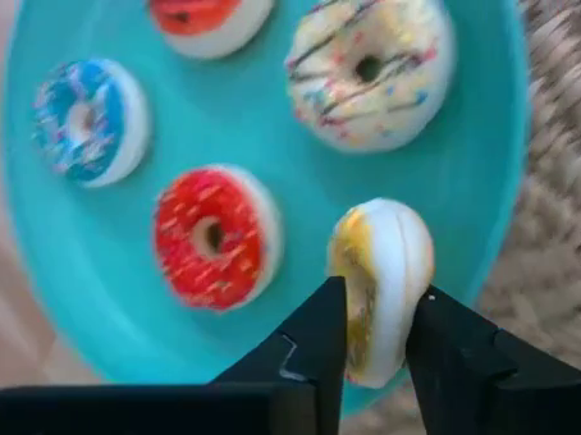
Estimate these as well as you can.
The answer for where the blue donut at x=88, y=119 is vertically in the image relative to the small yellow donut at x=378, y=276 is up.
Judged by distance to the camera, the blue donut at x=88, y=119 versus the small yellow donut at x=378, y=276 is farther.
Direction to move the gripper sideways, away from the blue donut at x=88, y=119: right.
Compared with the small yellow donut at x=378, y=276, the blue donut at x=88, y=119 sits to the left in the photo.
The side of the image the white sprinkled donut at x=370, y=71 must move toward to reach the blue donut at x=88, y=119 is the left.
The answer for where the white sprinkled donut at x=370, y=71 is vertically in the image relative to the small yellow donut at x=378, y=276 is up.
